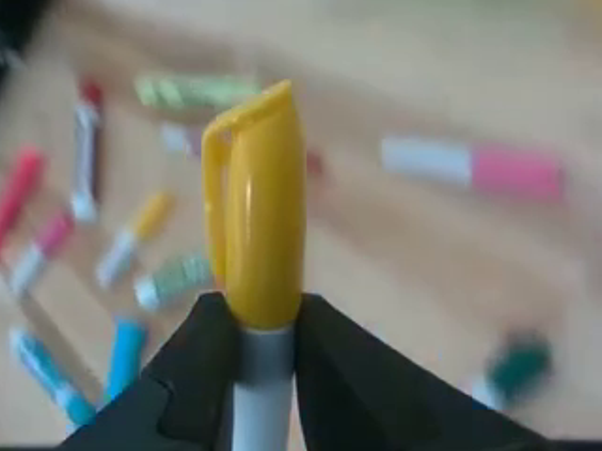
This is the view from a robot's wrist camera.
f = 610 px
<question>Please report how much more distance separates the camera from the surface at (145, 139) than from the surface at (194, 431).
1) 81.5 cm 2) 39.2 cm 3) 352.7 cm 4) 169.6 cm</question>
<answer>2</answer>
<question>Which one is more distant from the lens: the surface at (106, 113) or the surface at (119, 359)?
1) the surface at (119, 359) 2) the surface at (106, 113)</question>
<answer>2</answer>
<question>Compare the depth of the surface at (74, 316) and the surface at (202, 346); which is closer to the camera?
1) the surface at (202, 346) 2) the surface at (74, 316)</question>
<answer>1</answer>
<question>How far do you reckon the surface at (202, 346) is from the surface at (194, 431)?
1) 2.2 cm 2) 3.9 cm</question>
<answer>1</answer>
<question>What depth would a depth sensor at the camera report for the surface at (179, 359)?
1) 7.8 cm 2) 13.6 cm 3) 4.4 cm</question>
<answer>1</answer>
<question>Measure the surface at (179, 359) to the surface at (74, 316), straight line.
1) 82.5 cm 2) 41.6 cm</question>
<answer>2</answer>
